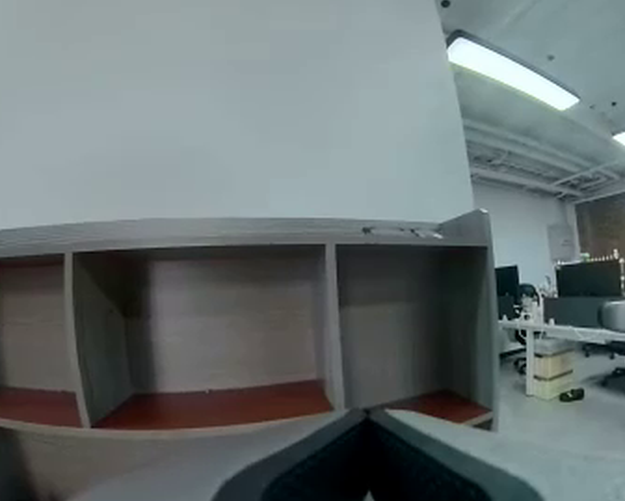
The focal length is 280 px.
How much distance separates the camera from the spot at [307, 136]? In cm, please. Around 48 cm
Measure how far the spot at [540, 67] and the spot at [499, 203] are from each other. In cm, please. Around 236 cm
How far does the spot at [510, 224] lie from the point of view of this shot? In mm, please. Around 3573 mm
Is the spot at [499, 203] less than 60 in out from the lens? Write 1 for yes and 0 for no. 0
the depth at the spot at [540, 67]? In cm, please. Around 160 cm
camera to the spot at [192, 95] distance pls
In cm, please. Around 46 cm
